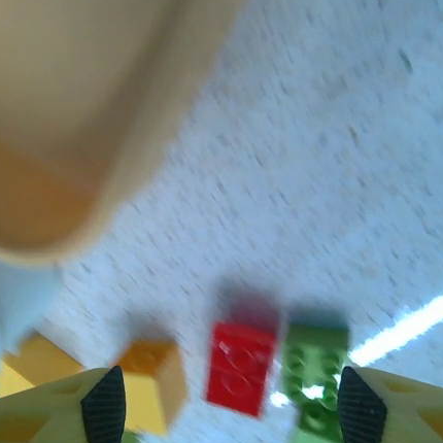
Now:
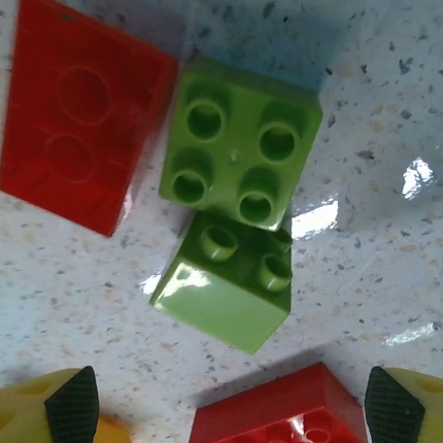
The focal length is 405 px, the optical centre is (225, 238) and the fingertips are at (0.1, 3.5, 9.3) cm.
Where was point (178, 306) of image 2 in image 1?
out of view
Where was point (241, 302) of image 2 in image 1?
out of view
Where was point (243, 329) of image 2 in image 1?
out of view
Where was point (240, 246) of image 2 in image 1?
[329, 420]
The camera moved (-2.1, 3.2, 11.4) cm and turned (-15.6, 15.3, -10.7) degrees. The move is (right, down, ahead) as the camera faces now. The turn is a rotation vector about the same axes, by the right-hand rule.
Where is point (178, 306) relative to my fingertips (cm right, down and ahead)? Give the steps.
Same point in image 1: out of view, so can't triangulate
Estimated depth ~ 10.3 cm
Right of the camera = (x - centre x) * depth / focal length = (178 - 225) * 10.3 / 405 = -1.2 cm
Down from the camera = (y - centre y) * depth / focal length = (306 - 238) * 10.3 / 405 = 1.7 cm
From the fingertips = (right, down, depth) - fingertips = (-1.2, 1.7, 10.3) - (0.1, 3.5, 9.3) = (-1.3, -1.8, 1.0) cm
Between the fingers? no
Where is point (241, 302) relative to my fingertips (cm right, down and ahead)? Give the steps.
Same point in image 1: out of view, so can't triangulate
Estimated depth ~ 9.9 cm
Right of the camera = (x - centre x) * depth / focal length = (241 - 225) * 9.9 / 405 = 0.4 cm
Down from the camera = (y - centre y) * depth / focal length = (302 - 238) * 9.9 / 405 = 1.6 cm
From the fingertips = (right, down, depth) - fingertips = (0.4, 1.6, 9.9) - (0.1, 3.5, 9.3) = (0.3, -1.9, 0.6) cm
Between the fingers? maybe
